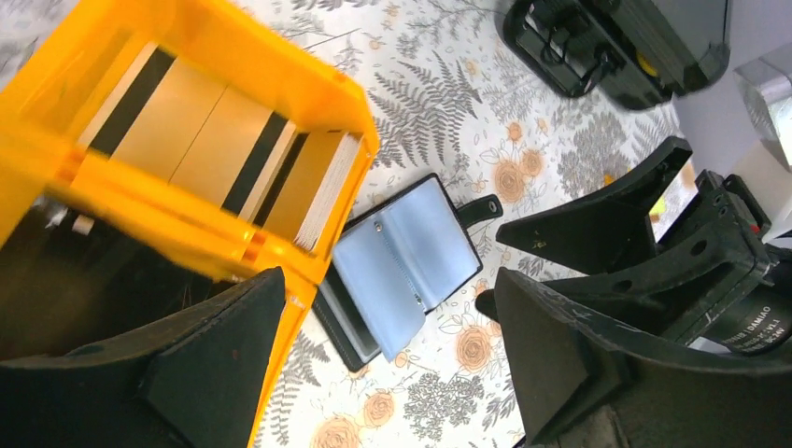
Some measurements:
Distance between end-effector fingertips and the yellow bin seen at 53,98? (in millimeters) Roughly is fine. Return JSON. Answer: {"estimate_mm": 188}
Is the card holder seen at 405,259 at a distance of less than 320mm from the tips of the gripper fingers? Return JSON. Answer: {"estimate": true}
